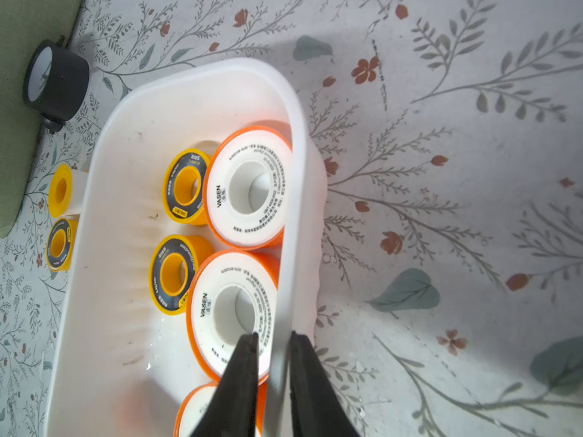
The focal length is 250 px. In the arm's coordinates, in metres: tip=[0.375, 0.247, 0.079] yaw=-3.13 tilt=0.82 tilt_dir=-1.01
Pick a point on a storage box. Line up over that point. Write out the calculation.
Storage box: at (299, 142)
Spot straight below the gripper: (273, 350)
Error right in the picture ≈ 0.012 m
Error up in the picture ≈ 0.075 m
Picture right, in the arm's axes = (cos(yaw), sin(yaw)) = (cos(-3.13), sin(-3.13)) = (-1.000, -0.012)
Picture up, in the arm's axes = (-sin(yaw), cos(yaw)) = (0.012, -1.000)
Move = error right × picture right + error up × picture up = 0.012 × (-1.000, -0.012) + 0.075 × (0.012, -1.000) = (-0.011, -0.075) m
Goal = tip + move = (0.375, 0.247) + (-0.011, -0.075) = (0.364, 0.172) m
Distance to move = √((-0.011)² + (-0.075)²) = 0.076 m
Lined up before moving (within 0.02 m)? 0.076 ≥ 0.02, so no
